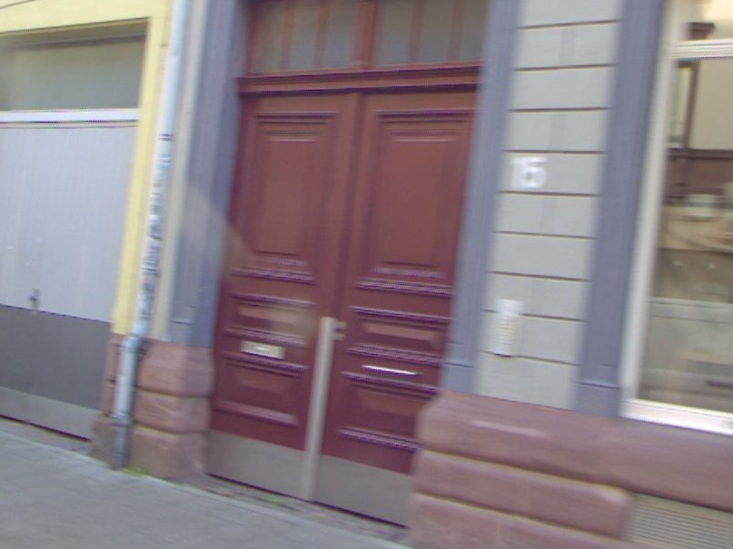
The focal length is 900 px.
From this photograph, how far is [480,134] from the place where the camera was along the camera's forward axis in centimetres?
579

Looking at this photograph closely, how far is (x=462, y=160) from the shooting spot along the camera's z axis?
6103 mm

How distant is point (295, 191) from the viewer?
22.6ft

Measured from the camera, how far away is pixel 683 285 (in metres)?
5.74

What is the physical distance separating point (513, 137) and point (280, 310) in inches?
89.2

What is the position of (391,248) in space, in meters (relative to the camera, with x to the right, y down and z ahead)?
(0.19, -0.17, 6.32)

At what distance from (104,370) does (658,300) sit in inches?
184

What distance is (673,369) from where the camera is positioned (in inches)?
227

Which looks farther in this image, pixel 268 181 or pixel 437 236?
pixel 268 181

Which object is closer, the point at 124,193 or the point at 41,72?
the point at 124,193

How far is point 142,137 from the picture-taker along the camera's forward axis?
296 inches

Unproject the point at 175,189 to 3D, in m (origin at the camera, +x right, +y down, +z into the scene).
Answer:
(-1.50, -0.64, 7.21)

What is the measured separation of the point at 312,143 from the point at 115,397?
2.51 meters

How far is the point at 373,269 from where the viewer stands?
21.0 ft

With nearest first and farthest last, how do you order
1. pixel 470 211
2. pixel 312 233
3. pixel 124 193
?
pixel 470 211
pixel 312 233
pixel 124 193

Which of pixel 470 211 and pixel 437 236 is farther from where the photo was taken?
pixel 437 236

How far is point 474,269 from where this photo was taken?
5.71m

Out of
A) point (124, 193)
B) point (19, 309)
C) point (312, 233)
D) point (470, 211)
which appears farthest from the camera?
point (19, 309)

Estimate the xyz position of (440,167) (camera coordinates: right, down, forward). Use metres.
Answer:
(0.51, -0.71, 6.21)

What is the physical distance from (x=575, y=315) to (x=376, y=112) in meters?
2.20

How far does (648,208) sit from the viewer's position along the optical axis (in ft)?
17.5

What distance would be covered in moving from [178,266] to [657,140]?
370cm

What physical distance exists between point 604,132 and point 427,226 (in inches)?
55.5
